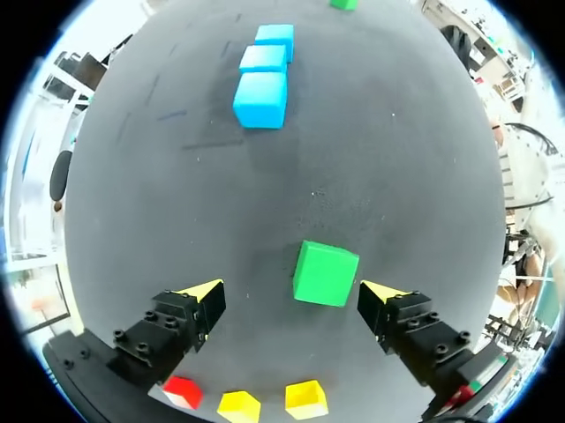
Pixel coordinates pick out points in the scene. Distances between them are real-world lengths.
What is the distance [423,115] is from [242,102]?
162 millimetres

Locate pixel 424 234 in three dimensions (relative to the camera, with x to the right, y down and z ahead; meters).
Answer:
(0.108, 0.016, 0.123)

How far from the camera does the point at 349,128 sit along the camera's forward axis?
0.124 meters

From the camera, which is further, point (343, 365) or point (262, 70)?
point (343, 365)

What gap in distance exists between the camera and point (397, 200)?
123 mm

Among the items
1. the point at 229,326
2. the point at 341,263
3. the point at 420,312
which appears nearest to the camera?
the point at 420,312

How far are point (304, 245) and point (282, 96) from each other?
92 mm

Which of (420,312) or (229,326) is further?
(229,326)

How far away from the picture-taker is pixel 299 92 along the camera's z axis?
125 mm

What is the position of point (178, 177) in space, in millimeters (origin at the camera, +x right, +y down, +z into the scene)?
(-86, -29, 122)

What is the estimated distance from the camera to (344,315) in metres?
0.121

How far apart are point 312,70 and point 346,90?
0.116ft

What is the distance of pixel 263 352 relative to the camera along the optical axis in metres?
0.117

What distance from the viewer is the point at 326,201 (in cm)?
12.3

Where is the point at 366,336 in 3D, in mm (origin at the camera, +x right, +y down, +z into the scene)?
(62, 99, 120)

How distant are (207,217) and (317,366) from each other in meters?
0.150

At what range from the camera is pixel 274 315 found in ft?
0.391

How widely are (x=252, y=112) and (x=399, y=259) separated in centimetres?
14.7

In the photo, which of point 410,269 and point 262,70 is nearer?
point 262,70

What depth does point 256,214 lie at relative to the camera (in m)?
0.122

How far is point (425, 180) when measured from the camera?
0.124m

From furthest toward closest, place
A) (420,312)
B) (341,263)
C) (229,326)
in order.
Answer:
(229,326) → (341,263) → (420,312)

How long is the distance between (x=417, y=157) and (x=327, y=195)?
0.291ft
